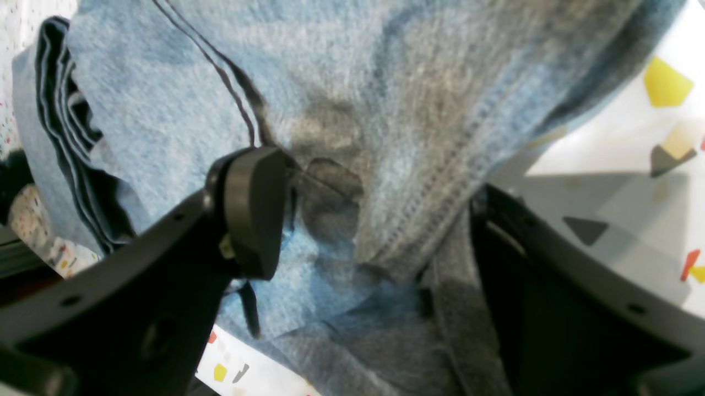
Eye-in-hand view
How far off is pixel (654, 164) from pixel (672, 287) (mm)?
32
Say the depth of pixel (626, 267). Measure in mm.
79
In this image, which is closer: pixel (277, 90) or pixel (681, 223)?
pixel (681, 223)
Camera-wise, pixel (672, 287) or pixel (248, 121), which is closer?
pixel (672, 287)
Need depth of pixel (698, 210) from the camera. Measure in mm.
69
